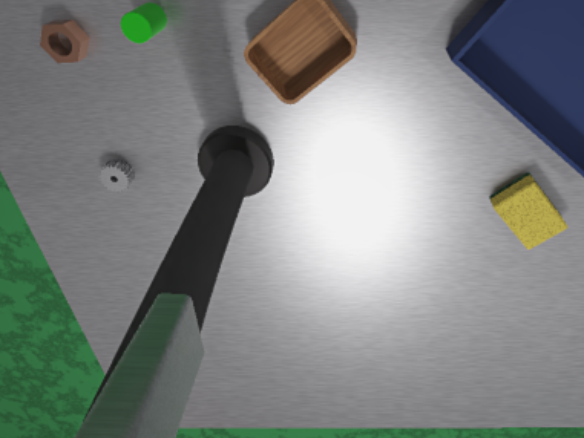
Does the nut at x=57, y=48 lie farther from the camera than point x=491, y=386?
No
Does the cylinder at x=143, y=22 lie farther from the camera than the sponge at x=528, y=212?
No
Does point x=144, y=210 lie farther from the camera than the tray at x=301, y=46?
Yes
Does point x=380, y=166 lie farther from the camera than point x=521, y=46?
Yes
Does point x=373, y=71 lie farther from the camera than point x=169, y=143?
No
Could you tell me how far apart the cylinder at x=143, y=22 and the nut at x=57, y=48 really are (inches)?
Close to 4.9 in.
